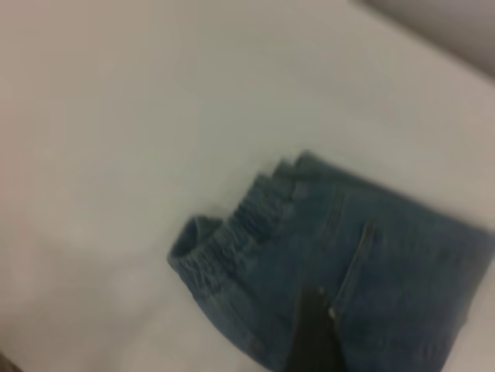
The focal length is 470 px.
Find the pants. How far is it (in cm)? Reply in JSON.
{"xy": [363, 271], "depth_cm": 51.3}
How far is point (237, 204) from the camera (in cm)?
54.1
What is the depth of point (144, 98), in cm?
58.2
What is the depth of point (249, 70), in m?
0.589
